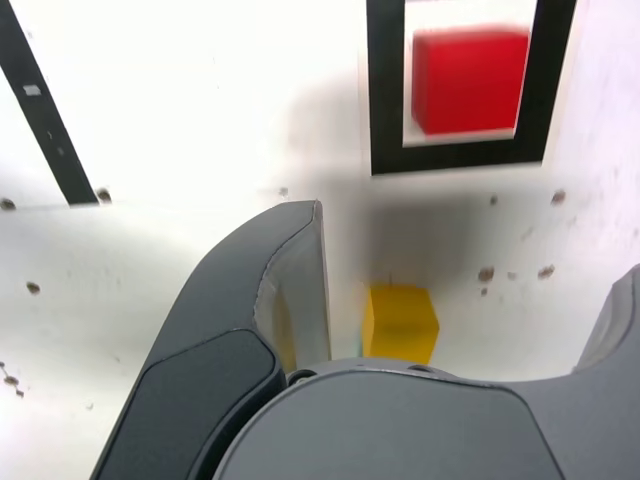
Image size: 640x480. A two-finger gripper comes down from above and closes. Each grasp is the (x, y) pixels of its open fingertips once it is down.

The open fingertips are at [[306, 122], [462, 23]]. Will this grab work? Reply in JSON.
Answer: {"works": false, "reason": "finger_hits_object"}

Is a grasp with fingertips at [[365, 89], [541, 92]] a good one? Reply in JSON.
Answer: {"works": true}

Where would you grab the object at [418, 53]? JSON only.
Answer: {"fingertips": [[375, 120], [543, 29]]}

